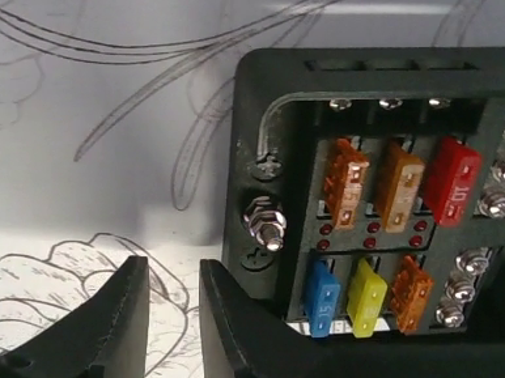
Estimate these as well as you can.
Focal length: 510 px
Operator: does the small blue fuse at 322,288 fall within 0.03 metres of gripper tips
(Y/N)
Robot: N.
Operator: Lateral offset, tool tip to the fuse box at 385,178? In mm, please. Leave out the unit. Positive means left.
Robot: -57
